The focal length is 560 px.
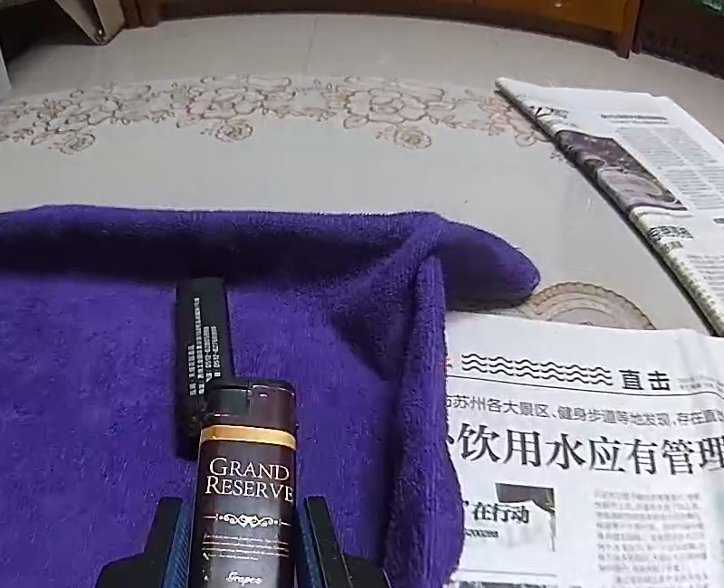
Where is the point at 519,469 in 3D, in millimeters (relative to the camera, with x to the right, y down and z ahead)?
(58, 60, 188)

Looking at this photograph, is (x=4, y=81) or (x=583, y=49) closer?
(x=4, y=81)

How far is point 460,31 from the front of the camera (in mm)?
1732

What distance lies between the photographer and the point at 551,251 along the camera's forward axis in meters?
0.275

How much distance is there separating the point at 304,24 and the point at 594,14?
3.366 ft

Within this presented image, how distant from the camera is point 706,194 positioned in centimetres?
33.5

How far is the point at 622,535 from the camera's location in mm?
170

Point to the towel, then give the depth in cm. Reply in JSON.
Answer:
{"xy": [5, 461], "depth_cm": 16.7}

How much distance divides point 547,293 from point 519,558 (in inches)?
5.01

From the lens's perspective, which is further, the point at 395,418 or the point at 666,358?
the point at 666,358

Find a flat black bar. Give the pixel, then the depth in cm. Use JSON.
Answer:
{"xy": [200, 348], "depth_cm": 19.7}

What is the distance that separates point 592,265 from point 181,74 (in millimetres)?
1451

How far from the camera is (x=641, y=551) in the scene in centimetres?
16.6

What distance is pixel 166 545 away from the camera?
8.7 centimetres

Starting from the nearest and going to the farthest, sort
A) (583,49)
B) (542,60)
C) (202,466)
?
1. (202,466)
2. (542,60)
3. (583,49)

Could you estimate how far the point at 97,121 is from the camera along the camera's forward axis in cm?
36.3

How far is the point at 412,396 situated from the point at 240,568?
0.080 m

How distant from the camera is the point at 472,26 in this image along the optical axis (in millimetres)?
1771

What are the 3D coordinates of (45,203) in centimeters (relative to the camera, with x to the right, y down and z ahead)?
(-18.5, -6.0, 29.3)
